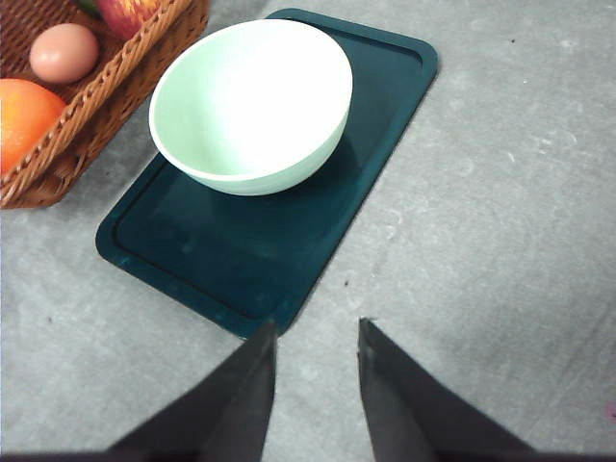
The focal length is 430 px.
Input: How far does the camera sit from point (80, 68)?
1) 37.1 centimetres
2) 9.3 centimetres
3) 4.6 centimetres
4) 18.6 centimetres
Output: 1) 37.1 centimetres
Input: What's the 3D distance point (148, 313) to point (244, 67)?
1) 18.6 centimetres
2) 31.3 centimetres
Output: 1) 18.6 centimetres
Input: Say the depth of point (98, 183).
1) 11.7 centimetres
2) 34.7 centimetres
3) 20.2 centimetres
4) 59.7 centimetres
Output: 2) 34.7 centimetres
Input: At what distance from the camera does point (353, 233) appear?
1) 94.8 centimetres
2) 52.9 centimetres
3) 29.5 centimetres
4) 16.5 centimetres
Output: 3) 29.5 centimetres
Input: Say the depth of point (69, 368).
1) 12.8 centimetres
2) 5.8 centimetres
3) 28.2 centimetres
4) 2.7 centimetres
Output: 3) 28.2 centimetres
